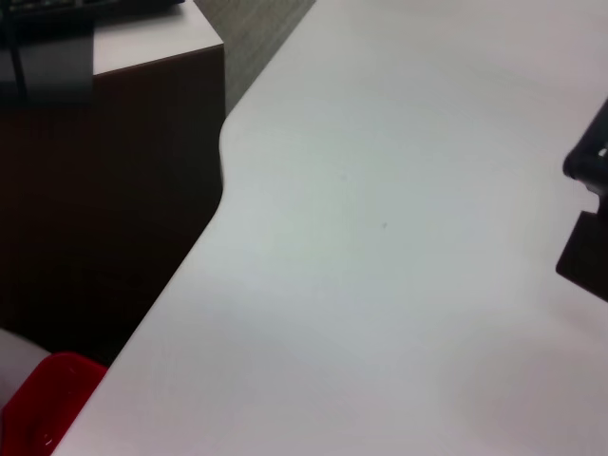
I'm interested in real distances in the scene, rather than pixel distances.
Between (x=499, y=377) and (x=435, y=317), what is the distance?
3.2cm

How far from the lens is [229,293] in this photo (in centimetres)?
22.7

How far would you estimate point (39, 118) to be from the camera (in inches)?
23.25

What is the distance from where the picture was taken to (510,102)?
31.6 cm

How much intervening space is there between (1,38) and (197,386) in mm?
519

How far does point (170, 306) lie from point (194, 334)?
0.62 inches

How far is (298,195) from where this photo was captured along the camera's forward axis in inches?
10.33

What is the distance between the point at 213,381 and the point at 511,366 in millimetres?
111

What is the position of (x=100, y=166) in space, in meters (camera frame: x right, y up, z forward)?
(-0.242, 0.075, 0.667)

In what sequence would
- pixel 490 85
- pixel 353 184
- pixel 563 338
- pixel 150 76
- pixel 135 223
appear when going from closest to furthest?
1. pixel 563 338
2. pixel 353 184
3. pixel 490 85
4. pixel 150 76
5. pixel 135 223

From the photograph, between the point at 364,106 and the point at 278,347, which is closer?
the point at 278,347

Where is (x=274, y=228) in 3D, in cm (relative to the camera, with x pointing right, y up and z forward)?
(-1.6, 0.1, 25.0)

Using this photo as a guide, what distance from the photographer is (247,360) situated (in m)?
0.21

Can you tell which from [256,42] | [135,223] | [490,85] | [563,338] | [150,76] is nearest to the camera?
[563,338]

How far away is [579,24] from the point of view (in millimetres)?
368

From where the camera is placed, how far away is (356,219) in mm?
256

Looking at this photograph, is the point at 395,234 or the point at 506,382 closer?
the point at 506,382

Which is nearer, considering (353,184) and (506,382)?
(506,382)

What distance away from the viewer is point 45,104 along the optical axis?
1.907ft

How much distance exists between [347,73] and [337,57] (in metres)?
0.01

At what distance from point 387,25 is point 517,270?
0.18 metres

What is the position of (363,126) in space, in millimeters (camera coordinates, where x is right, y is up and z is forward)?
(27, 54, 295)

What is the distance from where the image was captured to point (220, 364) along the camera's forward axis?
0.21 meters
